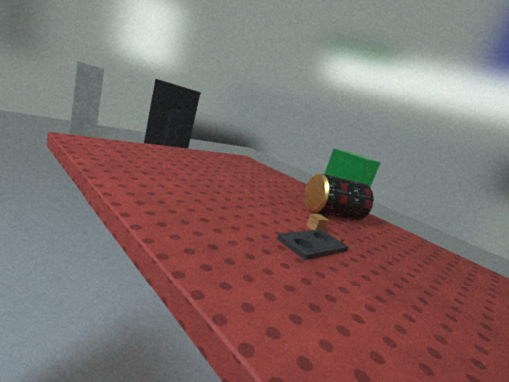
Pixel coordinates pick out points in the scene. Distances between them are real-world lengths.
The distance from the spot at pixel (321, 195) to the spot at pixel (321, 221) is 78 mm.
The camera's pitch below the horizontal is 16°.
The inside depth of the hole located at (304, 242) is 7 mm.
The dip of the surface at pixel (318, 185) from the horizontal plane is 90°.
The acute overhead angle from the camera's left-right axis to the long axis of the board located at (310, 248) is 39°.
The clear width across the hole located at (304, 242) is 25 mm.
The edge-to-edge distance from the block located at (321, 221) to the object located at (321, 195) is 41 mm.
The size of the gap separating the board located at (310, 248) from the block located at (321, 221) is 5 mm.
